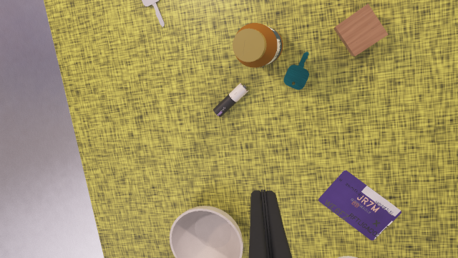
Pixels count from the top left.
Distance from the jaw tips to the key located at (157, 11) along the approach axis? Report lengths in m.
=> 0.358 meters.
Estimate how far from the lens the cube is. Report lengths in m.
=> 0.360 meters.
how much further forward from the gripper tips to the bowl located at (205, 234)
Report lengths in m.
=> 0.273 meters.
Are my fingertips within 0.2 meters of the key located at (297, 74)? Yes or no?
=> No.
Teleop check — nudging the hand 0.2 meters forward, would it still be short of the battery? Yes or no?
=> Yes.
